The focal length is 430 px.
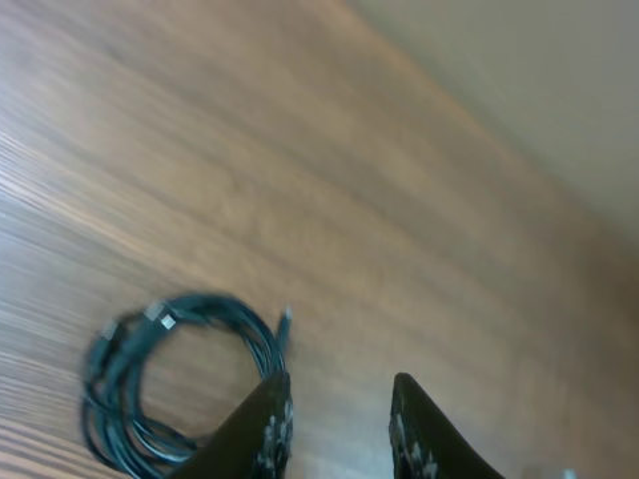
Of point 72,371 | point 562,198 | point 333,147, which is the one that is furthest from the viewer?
point 562,198

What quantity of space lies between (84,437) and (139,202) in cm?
16.2

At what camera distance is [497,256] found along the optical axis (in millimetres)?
527

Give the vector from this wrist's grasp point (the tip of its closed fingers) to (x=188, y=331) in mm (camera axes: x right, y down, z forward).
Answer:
(-101, 34, 230)

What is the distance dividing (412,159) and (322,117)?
4.72 inches

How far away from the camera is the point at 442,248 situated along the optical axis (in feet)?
1.58

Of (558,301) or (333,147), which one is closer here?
(333,147)

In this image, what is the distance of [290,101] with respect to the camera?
0.43 metres

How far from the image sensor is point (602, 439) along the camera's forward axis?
530 mm

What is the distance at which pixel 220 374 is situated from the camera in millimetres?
327

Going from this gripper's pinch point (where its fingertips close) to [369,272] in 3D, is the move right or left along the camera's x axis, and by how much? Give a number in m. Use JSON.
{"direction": "right", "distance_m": 0.044}

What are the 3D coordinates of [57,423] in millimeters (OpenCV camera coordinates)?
(-160, 113, 273)

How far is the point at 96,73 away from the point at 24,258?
154 mm

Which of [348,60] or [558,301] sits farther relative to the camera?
[558,301]

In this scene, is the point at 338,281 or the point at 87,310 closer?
the point at 87,310

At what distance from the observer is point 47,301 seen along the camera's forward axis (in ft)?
0.95

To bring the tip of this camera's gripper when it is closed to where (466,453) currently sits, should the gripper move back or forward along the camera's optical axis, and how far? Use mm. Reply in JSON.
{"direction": "back", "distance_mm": 35}

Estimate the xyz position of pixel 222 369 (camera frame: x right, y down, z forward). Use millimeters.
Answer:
(-72, 98, 330)

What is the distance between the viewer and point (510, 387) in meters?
0.47

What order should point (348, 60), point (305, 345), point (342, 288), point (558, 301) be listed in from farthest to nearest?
1. point (558, 301)
2. point (348, 60)
3. point (342, 288)
4. point (305, 345)

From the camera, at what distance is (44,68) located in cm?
32.9

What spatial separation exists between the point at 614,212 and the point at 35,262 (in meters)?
0.76

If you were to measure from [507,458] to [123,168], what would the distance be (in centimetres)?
46.2

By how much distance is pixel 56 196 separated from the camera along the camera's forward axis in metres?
0.31

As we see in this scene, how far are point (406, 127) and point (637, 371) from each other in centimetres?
51.2

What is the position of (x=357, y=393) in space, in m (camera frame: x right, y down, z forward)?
(0.034, 0.135, 0.378)

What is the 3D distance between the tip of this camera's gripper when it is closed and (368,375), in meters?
0.31
